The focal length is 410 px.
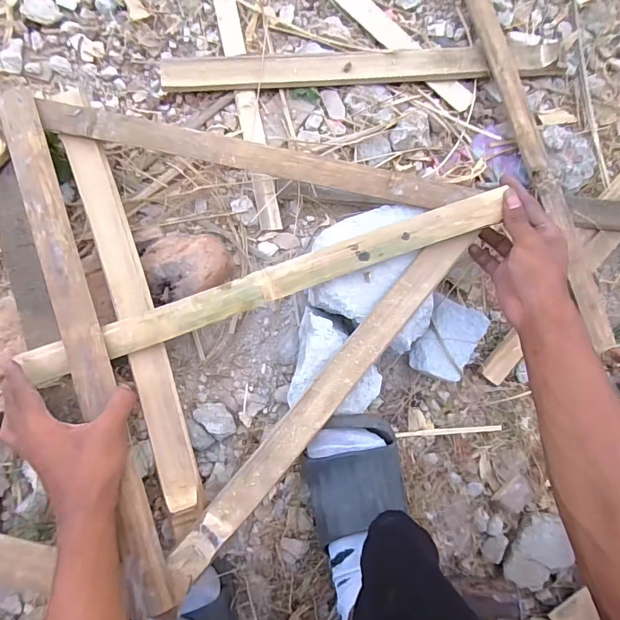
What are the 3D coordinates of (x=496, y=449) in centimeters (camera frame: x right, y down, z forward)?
(22.6, 16.9, 50.3)

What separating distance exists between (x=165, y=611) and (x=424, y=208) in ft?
1.45

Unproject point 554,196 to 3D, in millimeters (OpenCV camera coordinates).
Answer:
(297, -137, 503)

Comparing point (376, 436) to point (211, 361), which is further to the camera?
point (211, 361)

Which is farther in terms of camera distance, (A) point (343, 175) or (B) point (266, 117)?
(B) point (266, 117)

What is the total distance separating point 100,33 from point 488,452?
27.30 inches

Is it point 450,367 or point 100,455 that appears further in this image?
point 450,367

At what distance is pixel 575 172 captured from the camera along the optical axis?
1.688 feet

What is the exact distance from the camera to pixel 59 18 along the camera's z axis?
49.9 cm

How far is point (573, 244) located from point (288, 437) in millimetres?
404

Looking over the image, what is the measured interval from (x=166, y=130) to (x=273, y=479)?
366 mm

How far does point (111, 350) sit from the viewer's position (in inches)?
15.49

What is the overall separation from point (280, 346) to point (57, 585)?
0.987ft

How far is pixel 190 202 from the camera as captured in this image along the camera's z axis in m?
0.50

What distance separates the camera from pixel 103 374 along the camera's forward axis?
15.08 inches

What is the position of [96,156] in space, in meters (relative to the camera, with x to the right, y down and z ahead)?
(-0.225, -0.161, 0.436)

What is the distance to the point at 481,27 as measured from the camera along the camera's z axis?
513 mm

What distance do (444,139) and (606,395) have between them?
0.36m

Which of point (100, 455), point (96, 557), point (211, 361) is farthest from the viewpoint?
point (211, 361)

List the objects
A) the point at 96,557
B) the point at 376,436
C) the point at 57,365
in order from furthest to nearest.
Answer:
the point at 376,436
the point at 57,365
the point at 96,557

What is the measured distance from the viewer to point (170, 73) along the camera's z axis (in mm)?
484

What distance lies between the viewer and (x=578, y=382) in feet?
1.10

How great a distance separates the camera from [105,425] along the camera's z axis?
351 mm
